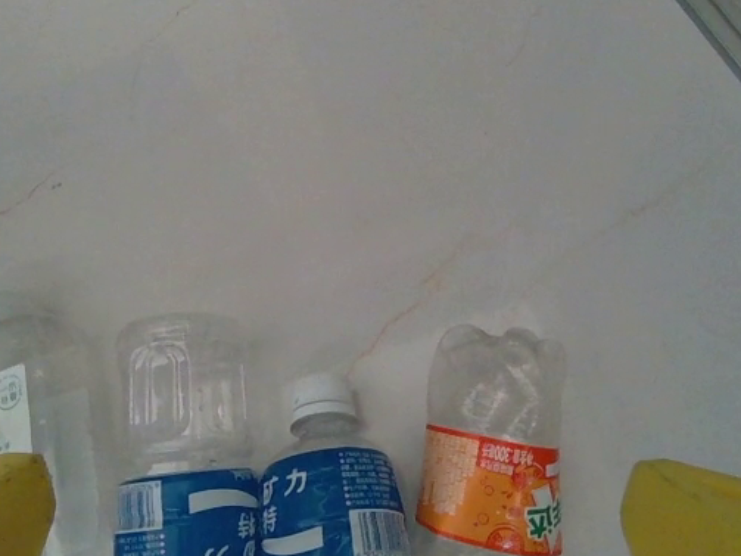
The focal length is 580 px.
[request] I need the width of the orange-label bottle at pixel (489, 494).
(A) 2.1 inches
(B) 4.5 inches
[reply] A
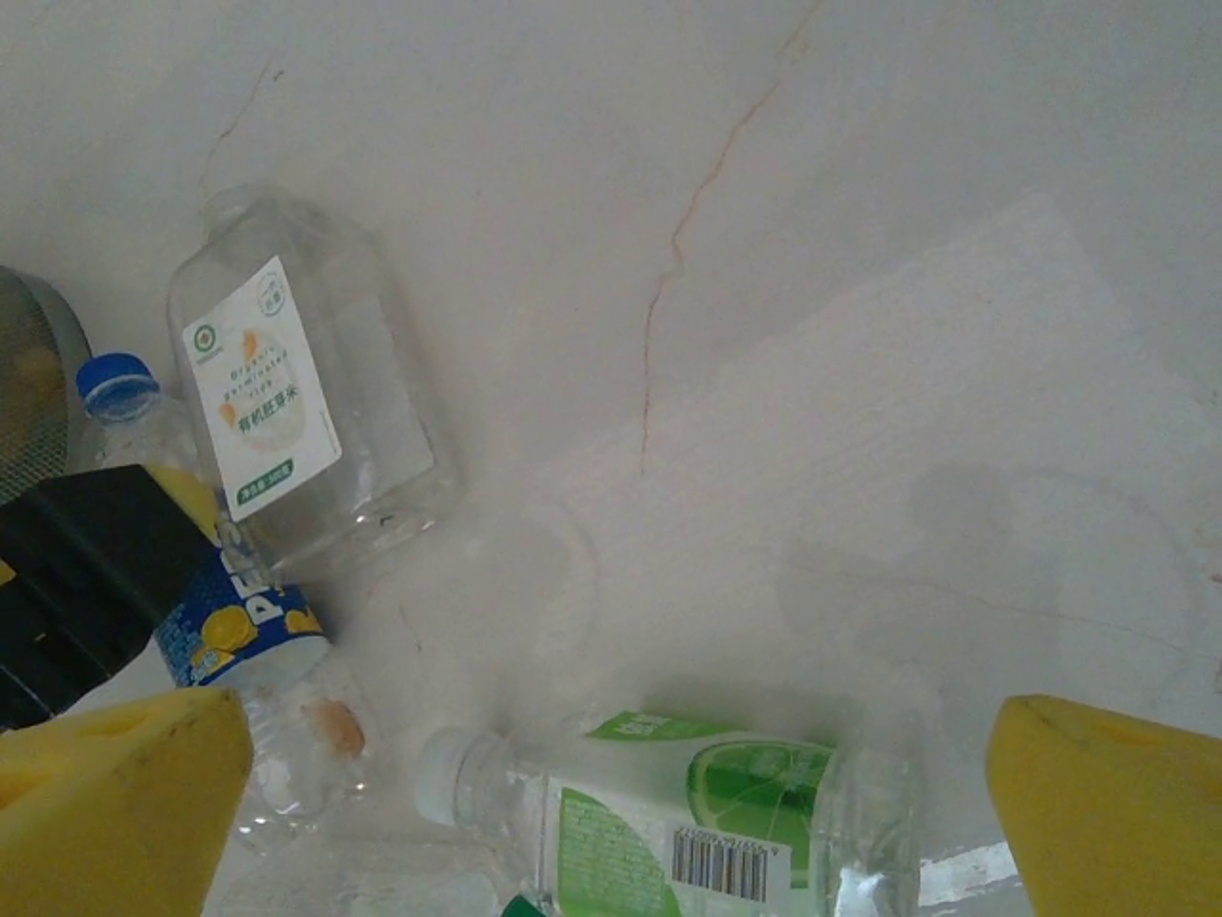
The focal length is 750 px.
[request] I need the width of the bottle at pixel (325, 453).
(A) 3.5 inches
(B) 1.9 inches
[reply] A
